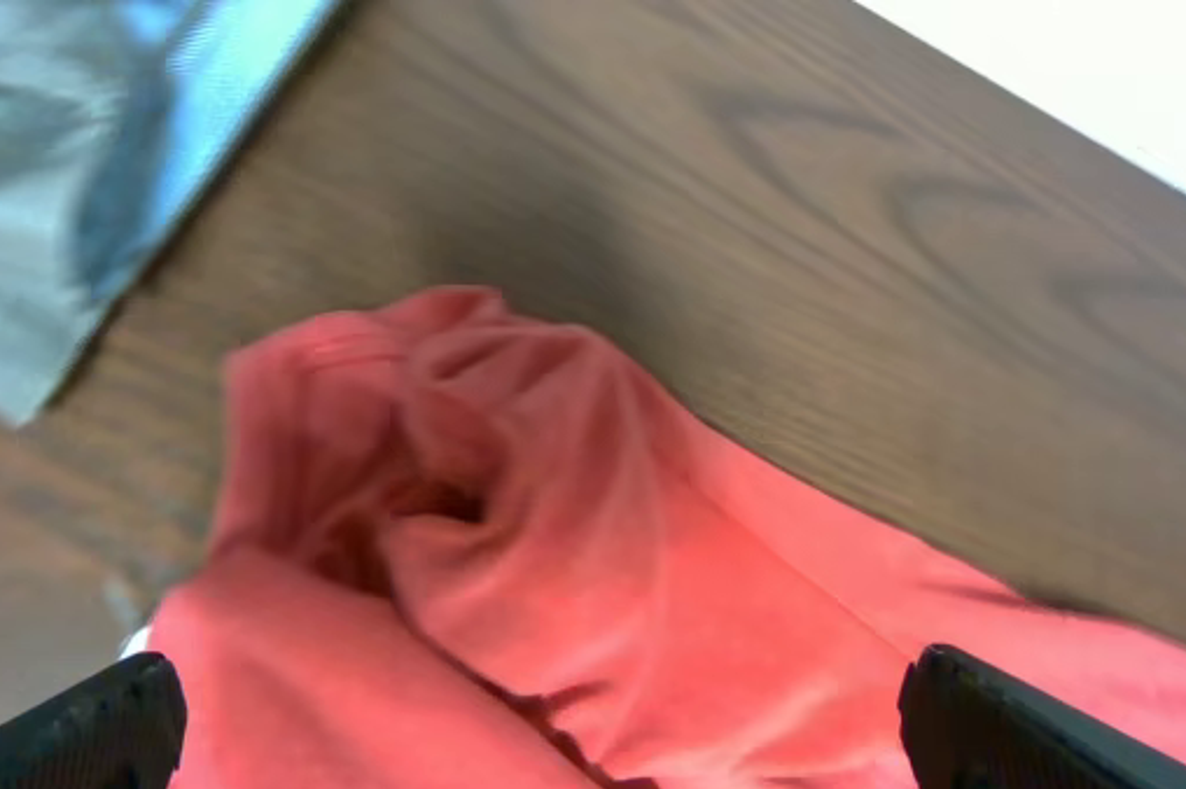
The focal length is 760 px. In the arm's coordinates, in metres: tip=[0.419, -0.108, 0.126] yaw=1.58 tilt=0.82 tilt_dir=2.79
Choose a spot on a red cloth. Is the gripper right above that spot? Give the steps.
Red cloth: at (531, 629)
Going straight down, the gripper lands at: (407, 671)
Error right in the picture ≈ 0.031 m
Error up in the picture ≈ 0.010 m
Picture right, in the arm's axes = (cos(yaw), sin(yaw)) = (cos(1.58), sin(1.58)) = (-0.009, 1.000)
Picture up, in the arm's axes = (-sin(yaw), cos(yaw)) = (-1.000, -0.009)
Move = error right * picture right + error up * picture up = 0.031 * (-0.009, 1.000) + 0.010 * (-1.000, -0.009) = (-0.010, 0.031) m
New position = tip + move = (0.419, -0.108) + (-0.010, 0.031) = (0.409, -0.077) m
Distance to move = sqrt((-0.010)^2 + 0.031^2) = 0.033 m
Lined up (within 0.02 m)? 0.033 >= 0.02, so no
